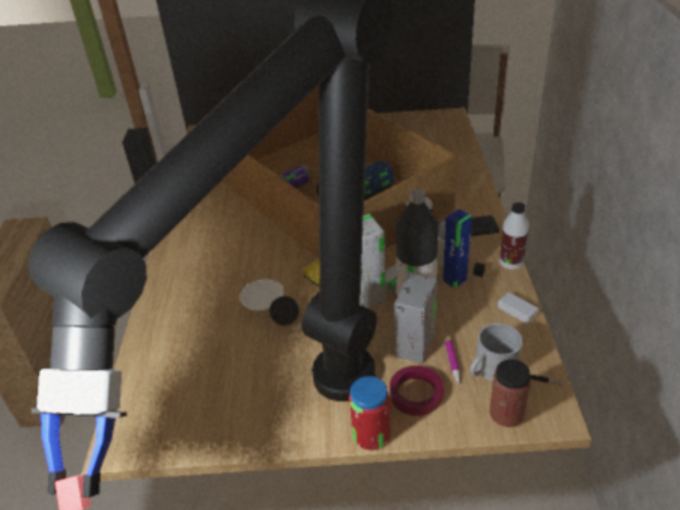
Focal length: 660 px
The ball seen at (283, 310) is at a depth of 4.8ft.
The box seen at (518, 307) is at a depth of 4.8ft.
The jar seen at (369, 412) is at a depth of 3.8ft.
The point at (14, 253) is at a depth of 7.1ft.
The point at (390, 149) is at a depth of 6.2ft.
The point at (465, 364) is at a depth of 4.5ft.
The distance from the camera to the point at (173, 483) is 7.0ft.
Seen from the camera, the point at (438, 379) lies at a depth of 4.3ft.
